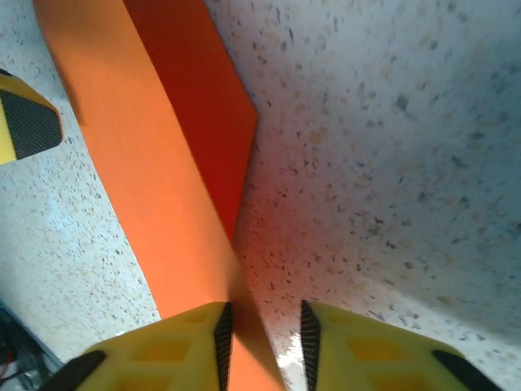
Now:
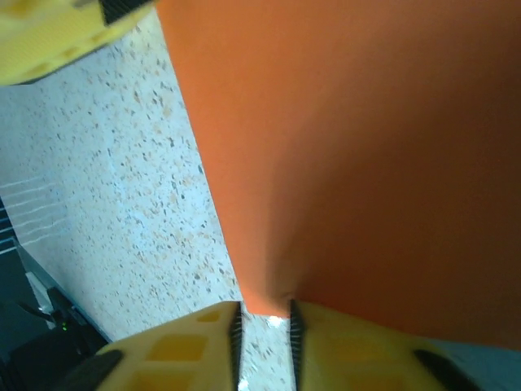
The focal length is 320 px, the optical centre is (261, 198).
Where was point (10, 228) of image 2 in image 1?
out of view
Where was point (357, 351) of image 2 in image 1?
on the gripper
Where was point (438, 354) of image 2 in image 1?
on the gripper
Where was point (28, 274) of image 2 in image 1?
out of view
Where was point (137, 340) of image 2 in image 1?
on the gripper
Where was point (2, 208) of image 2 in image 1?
out of view
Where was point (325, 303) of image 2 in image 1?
on the gripper
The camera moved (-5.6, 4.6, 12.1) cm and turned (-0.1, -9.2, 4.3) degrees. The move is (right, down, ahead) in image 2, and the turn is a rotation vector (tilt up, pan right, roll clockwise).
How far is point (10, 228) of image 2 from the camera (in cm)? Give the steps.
In image 1: out of view, so can't triangulate
Estimated depth ≈ 53.4 cm
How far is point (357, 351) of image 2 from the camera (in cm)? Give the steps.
In image 1: it moves with the camera, so can't triangulate
Estimated depth ≈ 6.5 cm
